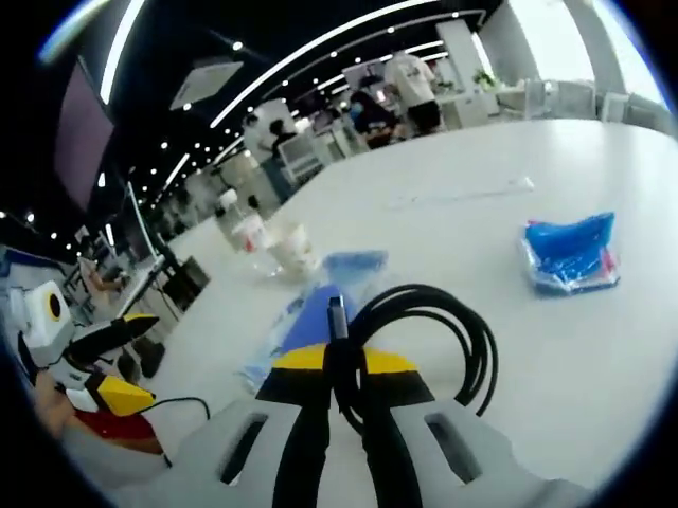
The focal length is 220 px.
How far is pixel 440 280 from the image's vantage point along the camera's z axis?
0.774ft

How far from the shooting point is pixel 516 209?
0.852 feet

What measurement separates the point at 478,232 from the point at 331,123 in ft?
11.455

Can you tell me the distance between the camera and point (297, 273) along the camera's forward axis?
1.143 feet

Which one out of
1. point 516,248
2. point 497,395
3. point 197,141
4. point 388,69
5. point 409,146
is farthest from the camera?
point 197,141

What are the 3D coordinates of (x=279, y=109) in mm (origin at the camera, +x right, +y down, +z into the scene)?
(-1489, -3233, 4308)

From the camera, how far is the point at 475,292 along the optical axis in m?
0.201

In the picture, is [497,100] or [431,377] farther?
[497,100]

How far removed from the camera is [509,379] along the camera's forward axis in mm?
118

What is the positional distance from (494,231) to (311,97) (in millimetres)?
3529

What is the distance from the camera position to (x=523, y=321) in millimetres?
147

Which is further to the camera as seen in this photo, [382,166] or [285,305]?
[382,166]

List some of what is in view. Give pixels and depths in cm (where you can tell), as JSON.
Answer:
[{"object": "white table", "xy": [456, 159], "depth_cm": 49.6}, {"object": "small blue packet", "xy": [571, 254]}, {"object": "black coiled cable", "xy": [466, 340]}]

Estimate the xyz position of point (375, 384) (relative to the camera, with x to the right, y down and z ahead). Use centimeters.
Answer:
(1.2, 5.1, 7.3)

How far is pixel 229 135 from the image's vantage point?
4387 millimetres

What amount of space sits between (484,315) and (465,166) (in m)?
0.395

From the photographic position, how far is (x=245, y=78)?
2.973 meters

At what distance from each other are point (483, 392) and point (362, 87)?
3287mm
